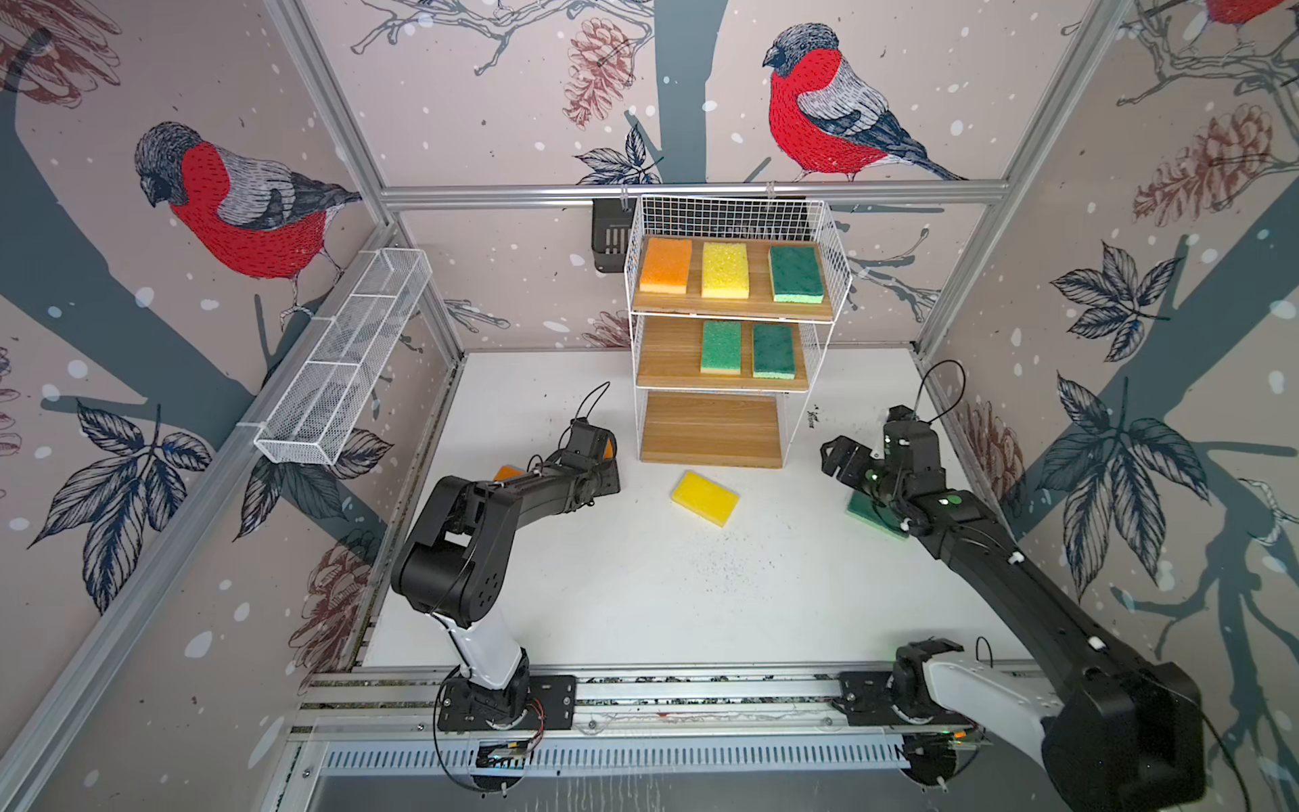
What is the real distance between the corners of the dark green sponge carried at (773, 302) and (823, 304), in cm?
7.1
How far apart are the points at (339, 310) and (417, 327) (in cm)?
34.4
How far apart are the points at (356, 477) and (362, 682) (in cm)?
33.7
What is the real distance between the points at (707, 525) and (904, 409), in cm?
40.6
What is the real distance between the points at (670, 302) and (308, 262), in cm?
59.1
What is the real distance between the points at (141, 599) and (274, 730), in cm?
34.0
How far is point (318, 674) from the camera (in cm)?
78.8
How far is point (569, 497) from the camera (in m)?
0.689
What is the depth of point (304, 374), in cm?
71.4
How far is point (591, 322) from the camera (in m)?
1.222
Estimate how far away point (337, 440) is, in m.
0.692
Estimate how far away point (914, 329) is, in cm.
122.4
